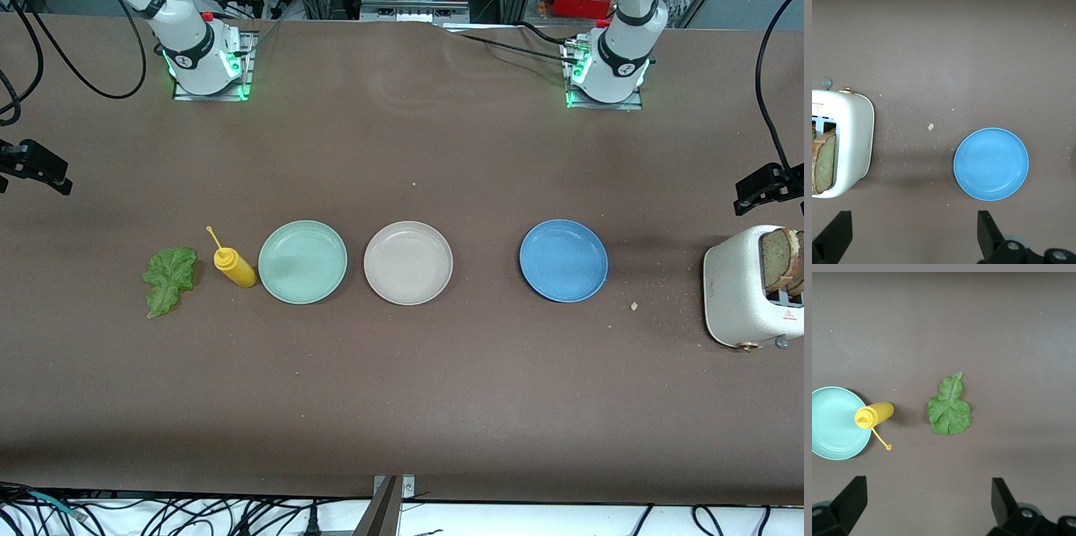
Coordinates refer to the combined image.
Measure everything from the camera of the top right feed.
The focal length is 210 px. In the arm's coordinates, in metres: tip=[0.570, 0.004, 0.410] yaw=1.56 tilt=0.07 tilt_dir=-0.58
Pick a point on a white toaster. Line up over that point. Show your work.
White toaster: pixel (856, 132)
Going straight down, the gripper lands at: (930, 134)
Gap right in the picture ≈ -0.150 m
Gap up in the picture ≈ 0.026 m
Picture right, in the arm's axes = (cos(yaw), sin(yaw)) = (cos(1.56), sin(1.56)) = (0.011, 1.000)
Picture up, in the arm's axes = (-sin(yaw), cos(yaw)) = (-1.000, 0.011)
Move = gap right * picture right + gap up * picture up = -0.150 * (0.011, 1.000) + 0.026 * (-1.000, 0.011) = (-0.028, -0.150) m
Target = tip + move = (0.570, 0.004) + (-0.028, -0.150) = (0.542, -0.146) m
Distance to move = sqrt((-0.028)^2 + (-0.150)^2) = 0.153 m
Lined up before the move (within 0.02 m)? 0.153 >= 0.02, so no
